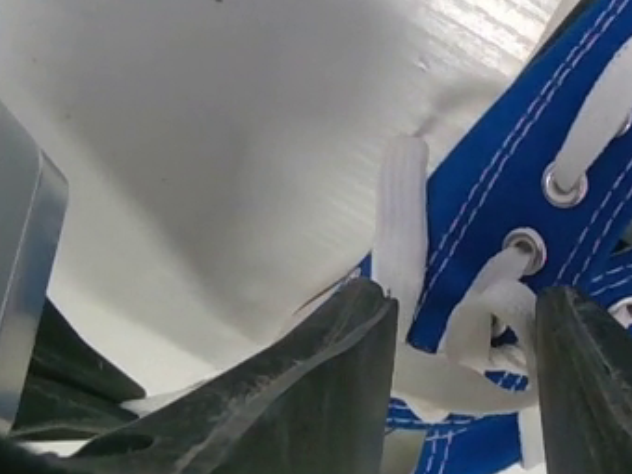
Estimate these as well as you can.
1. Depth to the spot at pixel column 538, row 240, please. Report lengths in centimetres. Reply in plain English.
Roughly 15.0 cm from the viewpoint.
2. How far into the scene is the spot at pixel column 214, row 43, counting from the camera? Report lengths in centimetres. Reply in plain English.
That's 23.2 cm.
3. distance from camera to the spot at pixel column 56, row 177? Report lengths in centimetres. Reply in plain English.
It's roughly 11.2 cm from the lens.
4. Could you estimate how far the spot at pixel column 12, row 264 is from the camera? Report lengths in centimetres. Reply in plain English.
10.3 cm or so.
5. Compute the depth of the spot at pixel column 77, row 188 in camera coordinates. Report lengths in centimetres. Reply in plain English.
28.3 cm.
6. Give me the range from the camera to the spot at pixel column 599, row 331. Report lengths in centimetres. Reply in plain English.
It's 10.9 cm away.
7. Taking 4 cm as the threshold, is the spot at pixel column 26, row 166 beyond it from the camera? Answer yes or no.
Yes.
